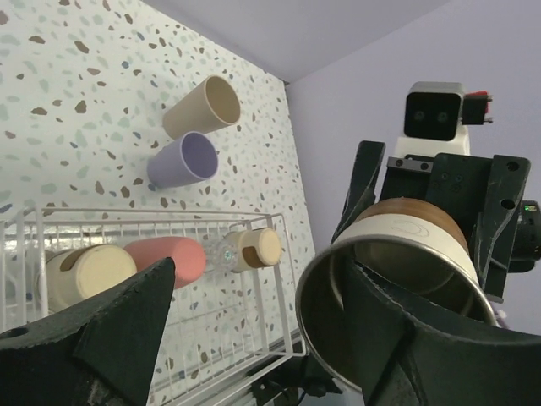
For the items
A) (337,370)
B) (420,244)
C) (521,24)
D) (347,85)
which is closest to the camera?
(420,244)

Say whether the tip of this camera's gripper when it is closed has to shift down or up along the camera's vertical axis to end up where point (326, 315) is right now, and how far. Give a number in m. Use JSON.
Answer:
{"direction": "down", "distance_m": 0.029}

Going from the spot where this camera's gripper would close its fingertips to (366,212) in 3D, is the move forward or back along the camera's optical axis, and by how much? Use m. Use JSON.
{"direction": "forward", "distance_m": 0.027}

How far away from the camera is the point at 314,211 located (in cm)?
100.6

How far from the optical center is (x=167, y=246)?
15.21 inches

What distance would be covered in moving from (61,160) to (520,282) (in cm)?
89.8

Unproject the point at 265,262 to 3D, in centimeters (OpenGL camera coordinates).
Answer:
(-1.7, -9.5, -55.3)

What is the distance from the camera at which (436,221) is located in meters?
0.157

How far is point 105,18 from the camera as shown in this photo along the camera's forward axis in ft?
1.805

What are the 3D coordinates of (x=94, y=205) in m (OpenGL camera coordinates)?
(-0.260, 0.001, -0.469)

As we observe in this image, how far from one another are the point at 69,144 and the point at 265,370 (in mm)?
514

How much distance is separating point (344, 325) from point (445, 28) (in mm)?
917

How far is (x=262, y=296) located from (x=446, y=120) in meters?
0.556

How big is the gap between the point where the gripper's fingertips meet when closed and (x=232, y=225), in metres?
0.546

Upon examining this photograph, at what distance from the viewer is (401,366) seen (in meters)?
0.080

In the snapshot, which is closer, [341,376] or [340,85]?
[341,376]

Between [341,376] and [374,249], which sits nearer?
[341,376]

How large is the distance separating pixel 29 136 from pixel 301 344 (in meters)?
0.655

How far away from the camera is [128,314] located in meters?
0.097

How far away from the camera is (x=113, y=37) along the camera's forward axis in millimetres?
556

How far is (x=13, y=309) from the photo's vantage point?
1.208 ft

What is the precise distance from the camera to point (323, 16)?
785 mm

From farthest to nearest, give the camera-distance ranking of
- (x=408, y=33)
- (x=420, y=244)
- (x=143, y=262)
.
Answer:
(x=408, y=33)
(x=143, y=262)
(x=420, y=244)

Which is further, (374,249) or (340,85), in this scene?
(340,85)

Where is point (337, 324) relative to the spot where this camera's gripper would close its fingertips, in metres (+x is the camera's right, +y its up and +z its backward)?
(0.038, -0.033, -0.011)

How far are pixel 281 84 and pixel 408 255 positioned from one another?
940 millimetres

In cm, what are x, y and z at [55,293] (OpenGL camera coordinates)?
(-22.0, -8.8, -32.5)
